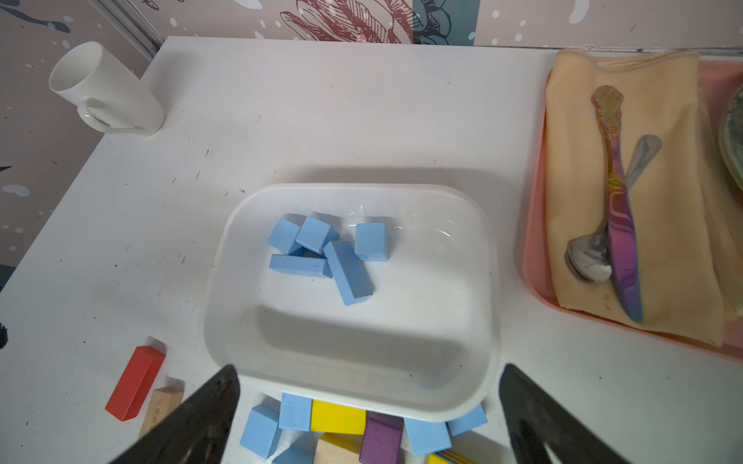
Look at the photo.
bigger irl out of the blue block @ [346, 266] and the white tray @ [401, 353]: the white tray
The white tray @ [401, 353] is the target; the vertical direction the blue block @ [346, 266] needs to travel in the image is down.
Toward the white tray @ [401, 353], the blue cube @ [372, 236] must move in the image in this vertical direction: down.
